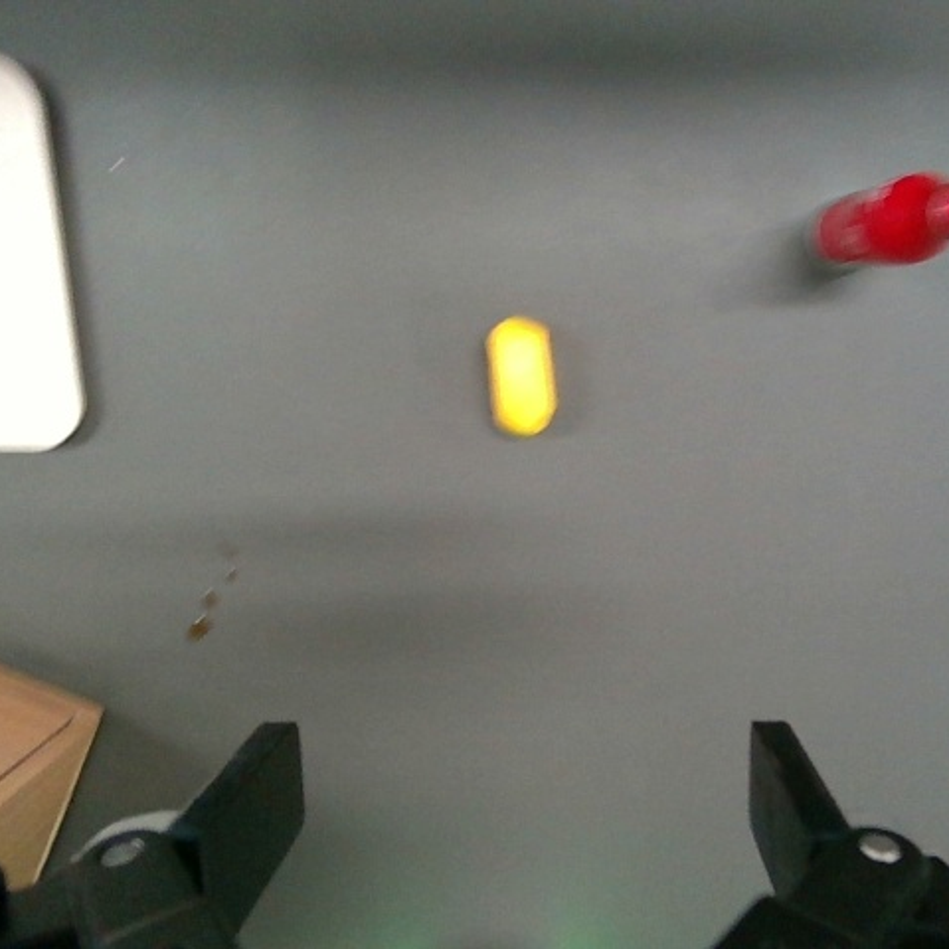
how far left right up down to get on the bottle at (906, 214)
Use cm. A rough figure will do.
Approximately 20 centimeters right and 16 centimeters up.
How far ahead of your fingertips is the bottle at (906, 214), counting only the way the gripper faces, in cm? A rough figure will do.
About 29 centimeters.
